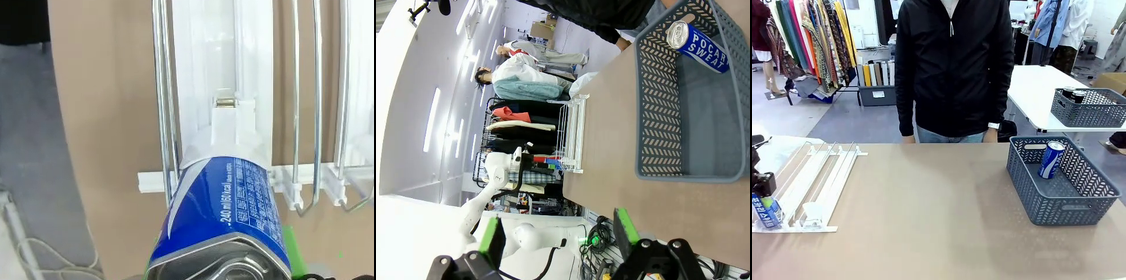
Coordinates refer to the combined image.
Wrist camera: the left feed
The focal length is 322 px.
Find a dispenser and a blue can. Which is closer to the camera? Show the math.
Dispenser: at (228, 64), depth ≈ 20.7 cm
Blue can: at (225, 224), depth ≈ 10.5 cm
Compare the depths: 10.5 < 20.7
Answer: blue can
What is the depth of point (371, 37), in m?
0.200
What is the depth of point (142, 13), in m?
0.198
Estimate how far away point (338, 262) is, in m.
0.284
